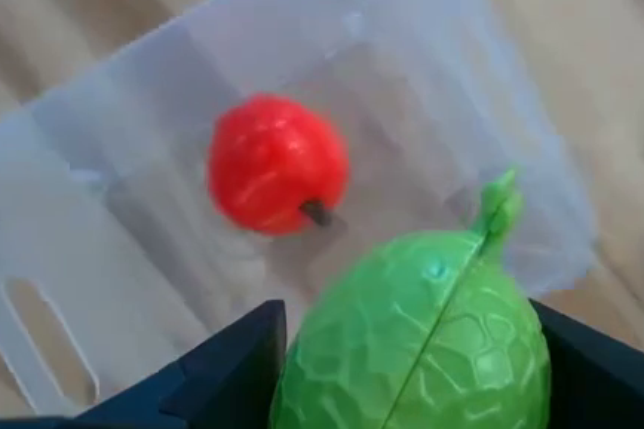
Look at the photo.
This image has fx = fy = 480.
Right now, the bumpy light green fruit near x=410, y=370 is 38 millimeters from the gripper tips.
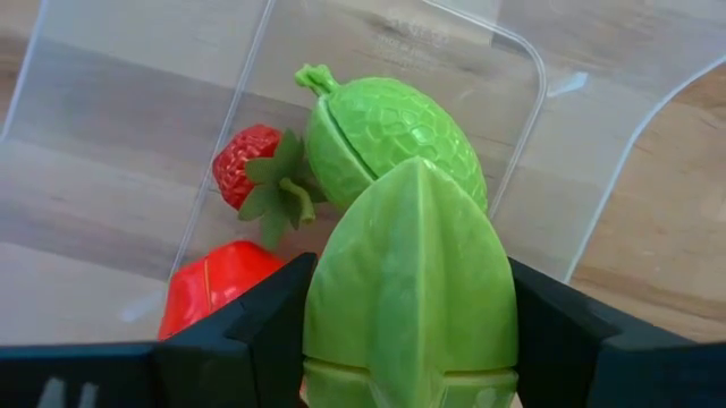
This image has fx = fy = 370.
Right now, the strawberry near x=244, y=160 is 61 millimeters from the gripper tips.
